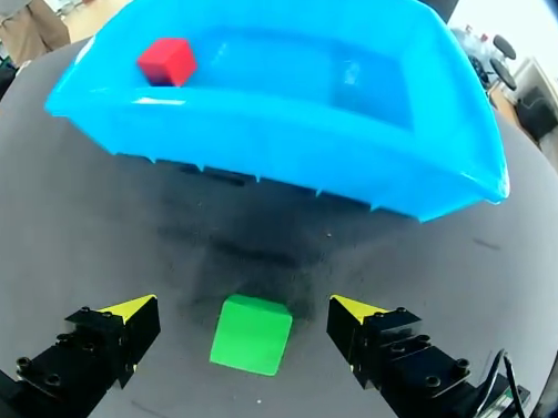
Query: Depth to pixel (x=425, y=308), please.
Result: It's roughly 0.12 meters from the lens.
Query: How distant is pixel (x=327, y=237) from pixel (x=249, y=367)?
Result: ~0.08 meters
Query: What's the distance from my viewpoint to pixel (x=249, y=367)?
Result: The camera is 0.08 meters from pixel (x=249, y=367).
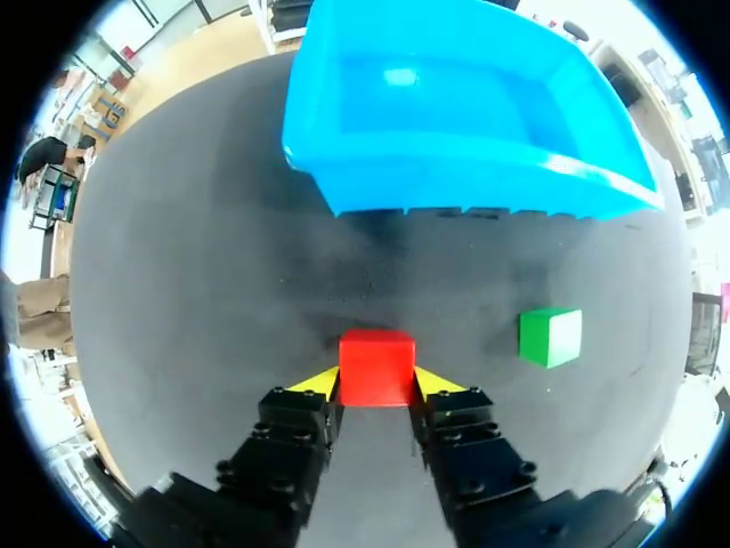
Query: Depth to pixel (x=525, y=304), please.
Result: It's roughly 0.13 meters from the lens.
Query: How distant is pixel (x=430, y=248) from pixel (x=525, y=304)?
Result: ~0.07 meters
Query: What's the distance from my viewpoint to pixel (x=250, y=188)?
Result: The camera is 0.13 meters from pixel (x=250, y=188).
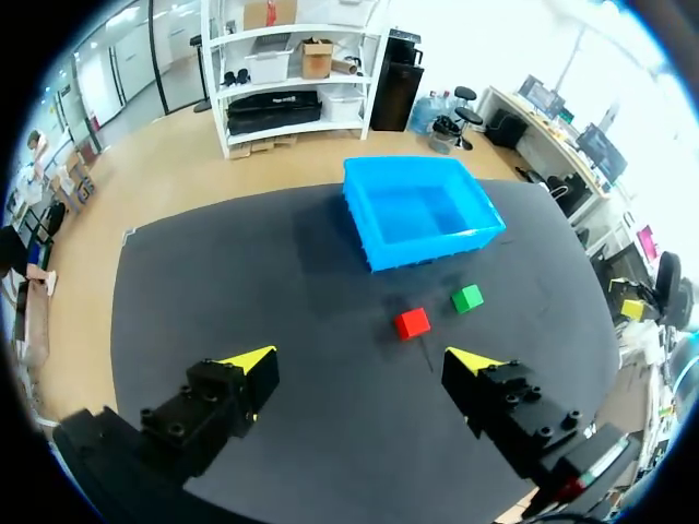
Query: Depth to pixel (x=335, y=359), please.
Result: It's roughly 0.25 meters from the lens.
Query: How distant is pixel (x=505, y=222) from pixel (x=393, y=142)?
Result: ~1.61 meters
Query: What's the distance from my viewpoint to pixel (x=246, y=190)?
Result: The camera is 1.26 meters from pixel (x=246, y=190).
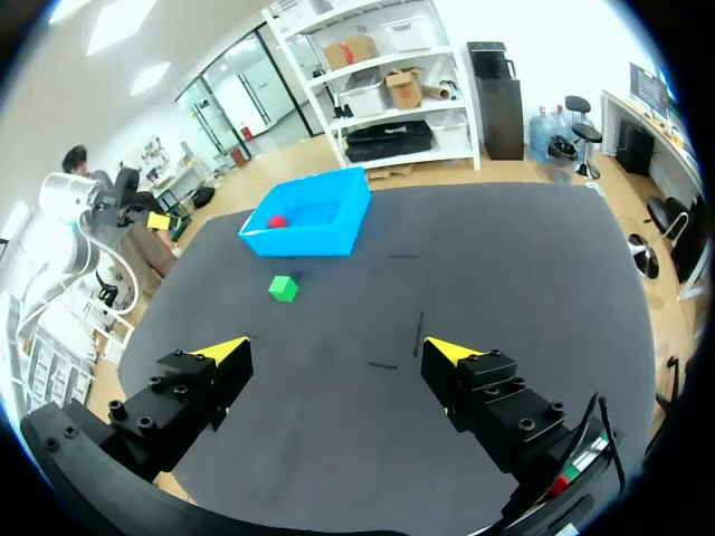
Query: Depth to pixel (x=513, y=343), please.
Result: It's roughly 0.20 meters from the lens.
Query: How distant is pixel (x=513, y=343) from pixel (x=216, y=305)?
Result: ~0.51 meters
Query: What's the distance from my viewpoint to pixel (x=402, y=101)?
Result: The camera is 1.28 meters from pixel (x=402, y=101).
